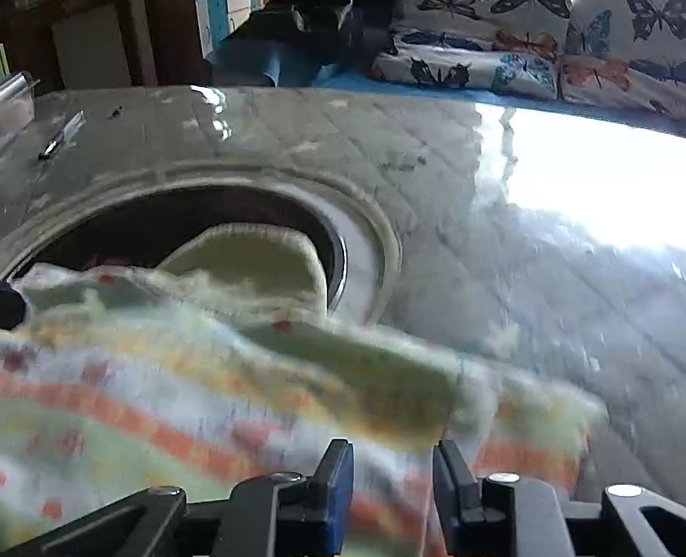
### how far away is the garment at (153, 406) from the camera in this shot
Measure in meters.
From the viewpoint of this photo, the garment at (153, 406) is 0.196 m away.

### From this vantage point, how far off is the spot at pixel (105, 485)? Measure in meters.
The spot at pixel (105, 485) appears at a camera distance of 0.171 m.

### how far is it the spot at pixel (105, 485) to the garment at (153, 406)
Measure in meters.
The distance from the spot at pixel (105, 485) to the garment at (153, 406) is 0.036 m.

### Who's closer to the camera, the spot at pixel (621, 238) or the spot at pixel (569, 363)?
Out of the spot at pixel (621, 238) and the spot at pixel (569, 363), closest to the camera is the spot at pixel (569, 363).

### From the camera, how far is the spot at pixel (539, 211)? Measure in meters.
From where the picture was taken, the spot at pixel (539, 211) is about 0.334 m away.

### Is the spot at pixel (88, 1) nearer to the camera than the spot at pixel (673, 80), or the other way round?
Weighing the spot at pixel (673, 80) against the spot at pixel (88, 1) for camera distance, the nearer is the spot at pixel (673, 80).

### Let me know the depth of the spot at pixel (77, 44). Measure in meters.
The spot at pixel (77, 44) is at a depth of 2.599 m.

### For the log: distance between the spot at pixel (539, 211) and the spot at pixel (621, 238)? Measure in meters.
The spot at pixel (539, 211) and the spot at pixel (621, 238) are 0.056 m apart.

